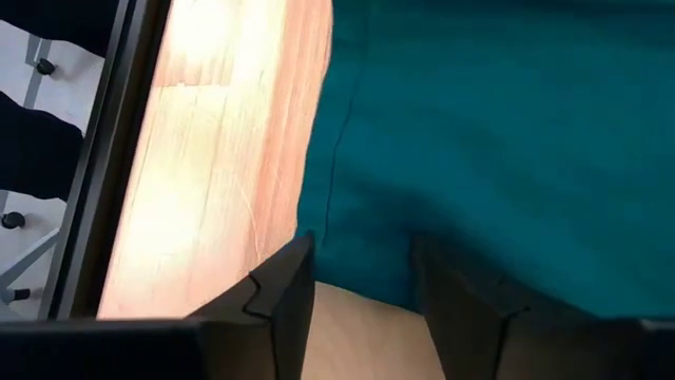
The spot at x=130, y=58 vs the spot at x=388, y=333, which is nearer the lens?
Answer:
the spot at x=388, y=333
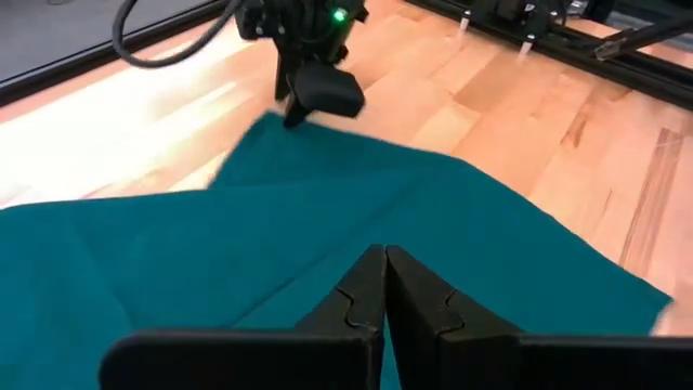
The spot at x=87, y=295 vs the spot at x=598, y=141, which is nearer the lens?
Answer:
the spot at x=87, y=295
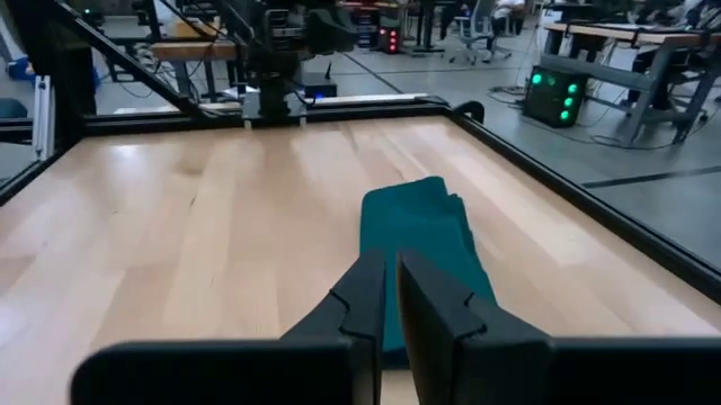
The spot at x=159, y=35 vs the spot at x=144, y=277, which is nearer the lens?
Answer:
the spot at x=144, y=277
